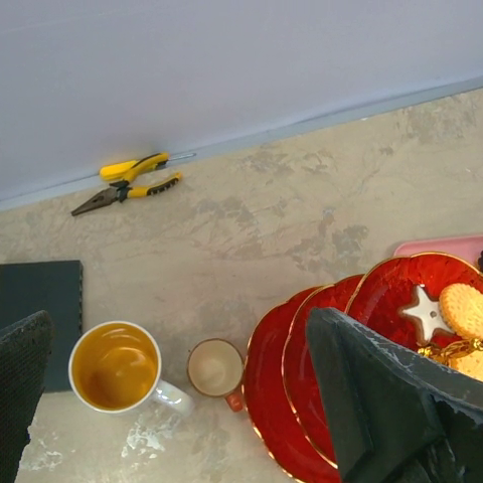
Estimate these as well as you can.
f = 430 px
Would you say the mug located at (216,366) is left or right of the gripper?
right

